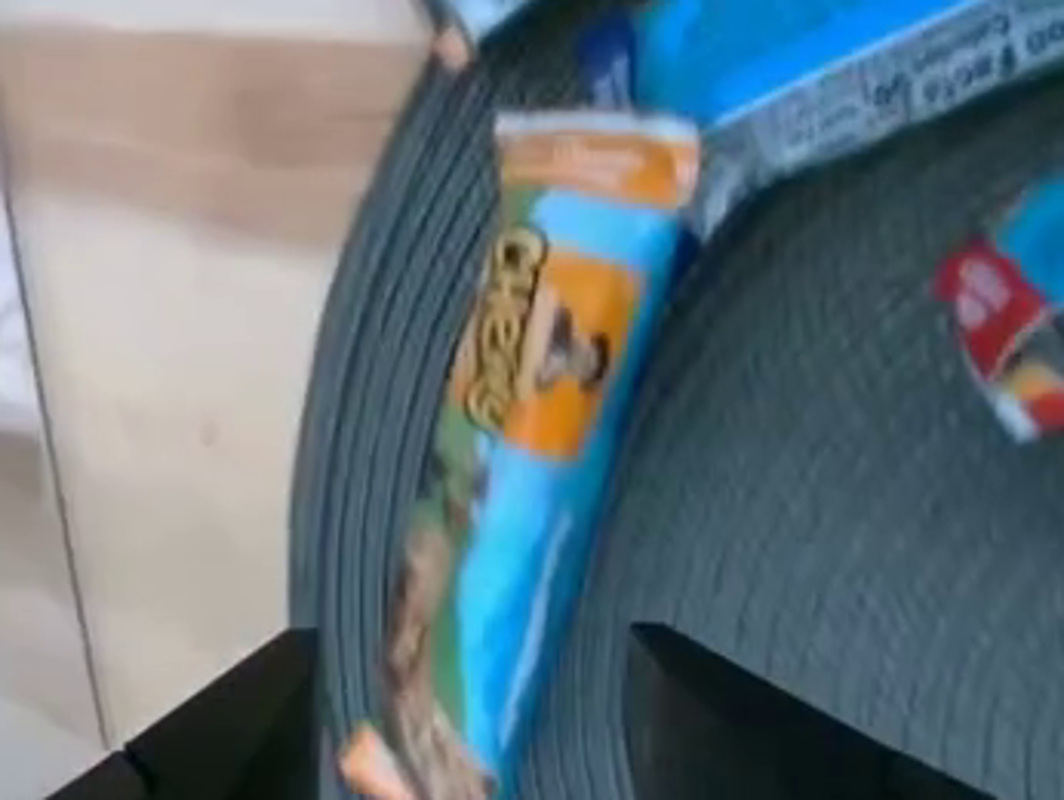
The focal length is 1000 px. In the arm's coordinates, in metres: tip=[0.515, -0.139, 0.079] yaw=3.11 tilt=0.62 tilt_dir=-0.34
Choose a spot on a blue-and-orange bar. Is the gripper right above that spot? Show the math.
Blue-and-orange bar: pixel (512, 493)
Where the gripper would land: (694, 554)
Gap right in the image ≈ -0.020 m
Gap up in the image ≈ 0.012 m
Image right, in the arm's axes = (cos(yaw), sin(yaw)) = (cos(3.11), sin(3.11)) = (-1.000, 0.032)
Image up, in the arm's axes = (-sin(yaw), cos(yaw)) = (-0.032, -1.000)
Move = gap right × image right + gap up × image up = -0.020 × (-1.000, 0.032) + 0.012 × (-0.032, -1.000) = (0.020, -0.013) m
New position = tip + move = (0.515, -0.139) + (0.020, -0.013) = (0.535, -0.152) m
Length of the move = √(0.020² + (-0.013)²) = 0.024 m
Lined up (within 0.02 m)? 0.024 ≥ 0.02, so no
